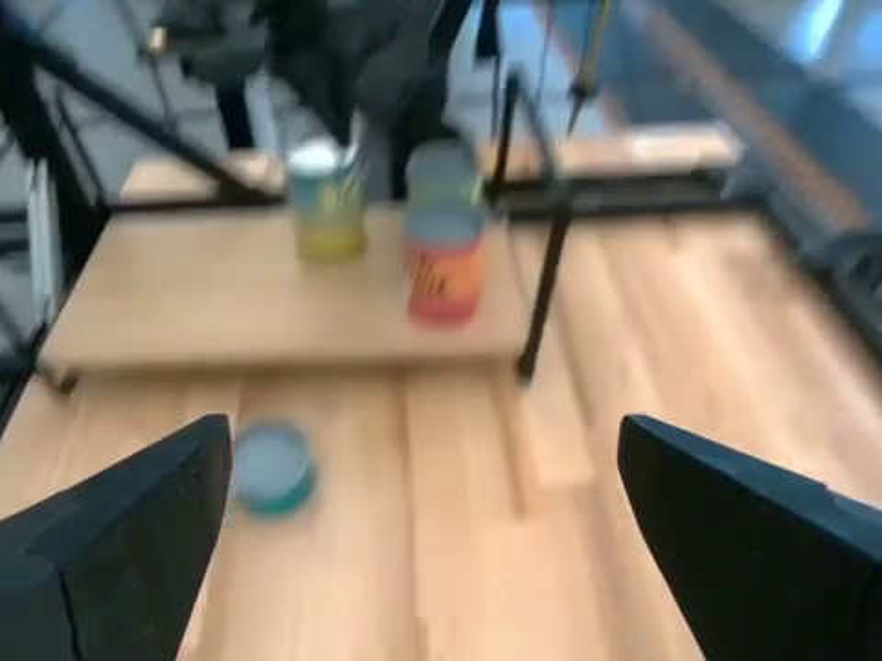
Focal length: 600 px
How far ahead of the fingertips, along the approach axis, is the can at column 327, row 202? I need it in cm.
42.6 cm
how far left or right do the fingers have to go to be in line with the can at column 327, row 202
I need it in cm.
left: 5.3 cm
